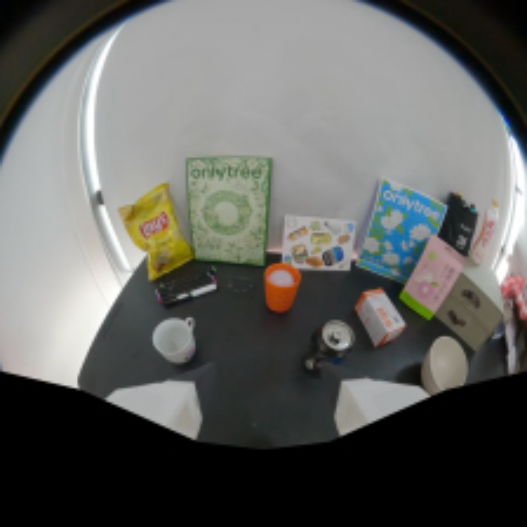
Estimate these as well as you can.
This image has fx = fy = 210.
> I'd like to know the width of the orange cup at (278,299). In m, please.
About 0.060 metres.
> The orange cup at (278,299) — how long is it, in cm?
It measures roughly 10.3 centimetres.
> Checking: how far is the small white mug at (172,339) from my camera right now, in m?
Estimated at 0.354 metres.
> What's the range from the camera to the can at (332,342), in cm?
I'd say 28.2 centimetres.
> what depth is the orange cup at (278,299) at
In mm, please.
Somewhere near 420 millimetres.
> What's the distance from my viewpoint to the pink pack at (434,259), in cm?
39.3 centimetres or so.
